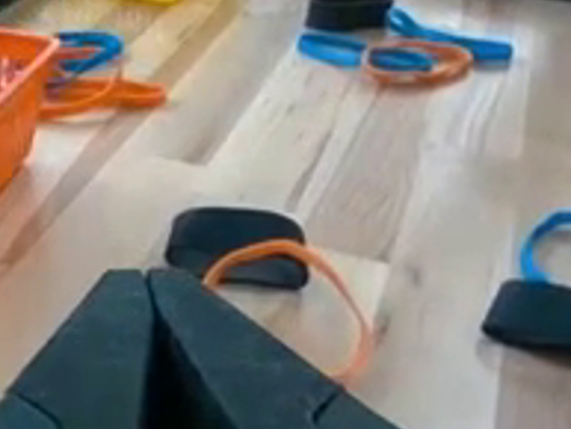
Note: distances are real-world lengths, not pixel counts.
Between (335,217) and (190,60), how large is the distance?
0.173 metres

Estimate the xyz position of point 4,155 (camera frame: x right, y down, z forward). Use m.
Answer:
(-0.120, -0.025, 0.396)

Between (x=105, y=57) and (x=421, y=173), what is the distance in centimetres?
18.9

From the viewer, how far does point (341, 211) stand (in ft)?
1.422

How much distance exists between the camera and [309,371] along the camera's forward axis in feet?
0.269

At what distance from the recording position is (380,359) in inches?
13.77

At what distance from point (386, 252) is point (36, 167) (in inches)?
6.27

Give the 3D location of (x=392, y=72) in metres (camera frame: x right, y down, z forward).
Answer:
(0.056, -0.080, 0.560)

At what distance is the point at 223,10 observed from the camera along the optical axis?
0.634 meters

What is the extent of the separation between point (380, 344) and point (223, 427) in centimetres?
28.7

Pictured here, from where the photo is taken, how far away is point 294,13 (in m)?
0.639

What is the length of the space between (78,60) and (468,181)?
0.218 m

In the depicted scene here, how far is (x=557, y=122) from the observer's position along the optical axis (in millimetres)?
533

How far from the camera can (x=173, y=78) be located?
1.747ft

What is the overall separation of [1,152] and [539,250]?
225 mm

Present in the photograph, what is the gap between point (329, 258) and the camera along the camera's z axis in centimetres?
40.1

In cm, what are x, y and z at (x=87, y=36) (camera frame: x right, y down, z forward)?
(-11.8, -10.6, 55.9)

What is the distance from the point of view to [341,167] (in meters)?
0.469
